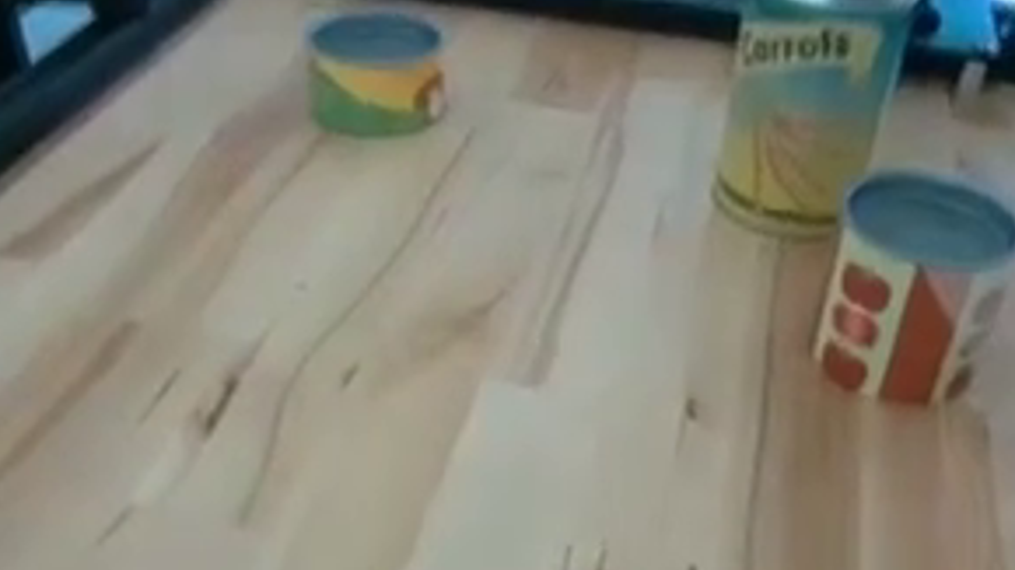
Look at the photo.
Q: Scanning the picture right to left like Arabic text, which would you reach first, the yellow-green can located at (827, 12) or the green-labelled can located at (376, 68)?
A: the yellow-green can
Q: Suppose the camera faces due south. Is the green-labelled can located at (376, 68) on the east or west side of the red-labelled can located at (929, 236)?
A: east
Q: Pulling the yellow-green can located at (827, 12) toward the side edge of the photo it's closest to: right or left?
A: right
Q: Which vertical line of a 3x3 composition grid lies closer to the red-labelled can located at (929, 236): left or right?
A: right
